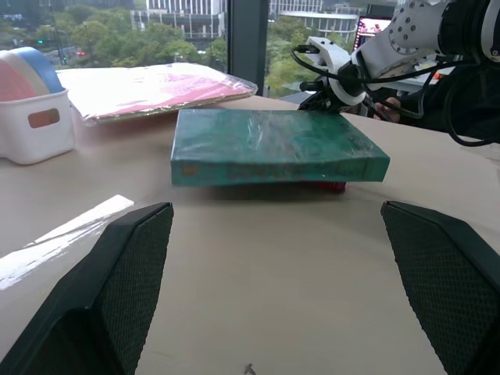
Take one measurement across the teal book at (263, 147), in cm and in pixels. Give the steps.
True size ≈ 22.4 cm
Edge pixels: (173, 147), (378, 147)
Size in the image = 378 - 173 = 205 px
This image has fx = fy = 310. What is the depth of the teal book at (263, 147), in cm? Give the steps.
Distance = focal length * true size / size in the image = 310 * 22.4 / 205 = 33.9 cm
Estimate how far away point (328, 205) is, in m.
0.329
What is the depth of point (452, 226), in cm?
7.3
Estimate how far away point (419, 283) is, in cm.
8.0
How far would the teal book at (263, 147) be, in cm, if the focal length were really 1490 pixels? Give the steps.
Distance = focal length * true size / size in the image = 1490 * 22.4 / 205 = 162.8 cm
